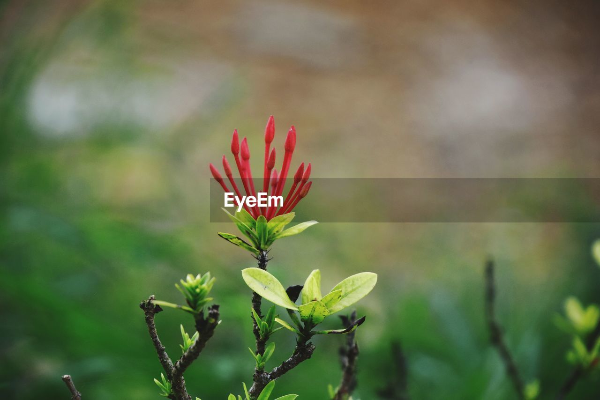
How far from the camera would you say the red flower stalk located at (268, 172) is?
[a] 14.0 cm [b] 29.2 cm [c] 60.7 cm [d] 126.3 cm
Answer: b
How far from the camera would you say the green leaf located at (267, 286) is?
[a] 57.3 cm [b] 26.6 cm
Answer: b
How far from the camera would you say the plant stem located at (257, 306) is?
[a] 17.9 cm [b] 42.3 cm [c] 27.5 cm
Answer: c
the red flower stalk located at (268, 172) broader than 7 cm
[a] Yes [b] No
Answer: b
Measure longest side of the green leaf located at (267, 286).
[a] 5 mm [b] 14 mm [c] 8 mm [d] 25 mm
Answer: d
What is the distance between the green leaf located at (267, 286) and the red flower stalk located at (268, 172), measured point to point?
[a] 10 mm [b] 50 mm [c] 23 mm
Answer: b
